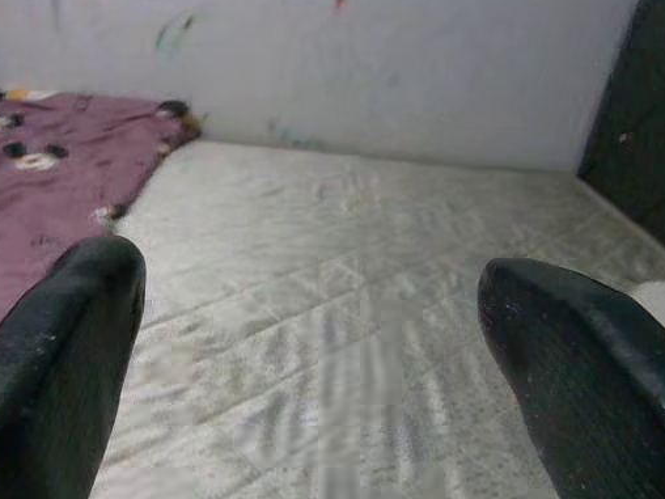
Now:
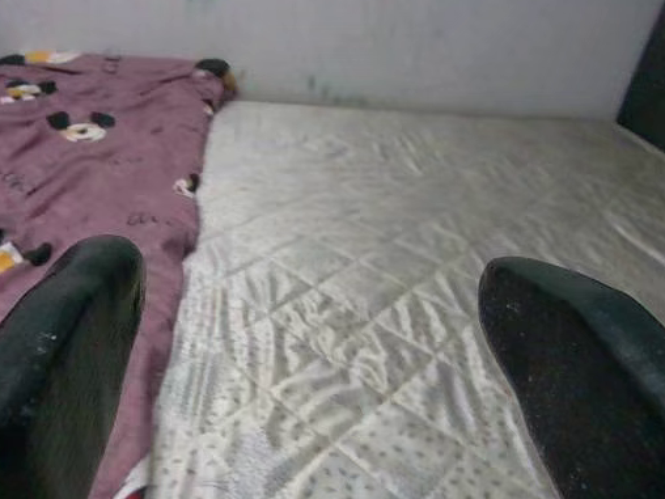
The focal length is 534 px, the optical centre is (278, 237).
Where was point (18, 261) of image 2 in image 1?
out of view
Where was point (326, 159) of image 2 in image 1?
[261, 197]
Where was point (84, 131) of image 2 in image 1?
[34, 161]
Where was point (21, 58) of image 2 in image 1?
[2, 94]
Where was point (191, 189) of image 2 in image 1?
[113, 217]
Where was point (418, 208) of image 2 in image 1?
[329, 247]
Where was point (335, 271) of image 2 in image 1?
[217, 299]
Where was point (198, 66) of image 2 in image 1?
[160, 106]
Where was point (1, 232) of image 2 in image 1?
out of view
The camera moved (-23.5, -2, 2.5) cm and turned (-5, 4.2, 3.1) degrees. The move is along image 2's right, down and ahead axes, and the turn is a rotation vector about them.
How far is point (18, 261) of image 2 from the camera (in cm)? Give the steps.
Same point in image 1: out of view, so can't triangulate
Depth ≈ 72.7 cm
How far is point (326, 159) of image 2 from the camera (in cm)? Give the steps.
Same point in image 1: (261, 197)
Lens distortion: small
With the camera's turn undone = (261, 197) rotated by (5, -4.2, -3.1) degrees = (218, 151)
Parallax in x = 218 - 326 = -108 px
Pixels from centre = 218 - 278 = -60 px
Depth = (focal length * move right - pixels from centre * move ahead) / parallax = (534 * (-23.5) - (-60) * 2.5) / (-108) = (-12549 - (-150)) / (-108) = -12399 / (-108) = 114.8 cm
